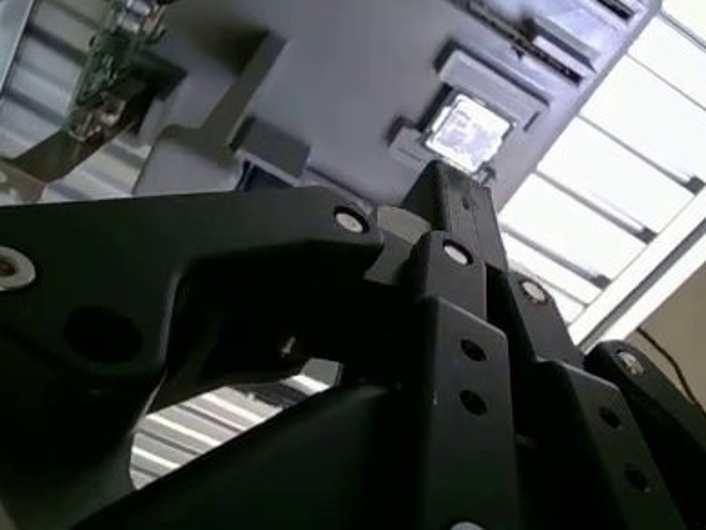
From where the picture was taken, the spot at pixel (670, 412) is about 103 millimetres away.
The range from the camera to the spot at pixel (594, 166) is 378 millimetres.
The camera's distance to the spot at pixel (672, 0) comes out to 325 millimetres.
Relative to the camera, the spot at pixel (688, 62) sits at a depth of 341 millimetres.
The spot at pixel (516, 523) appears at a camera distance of 68 millimetres.
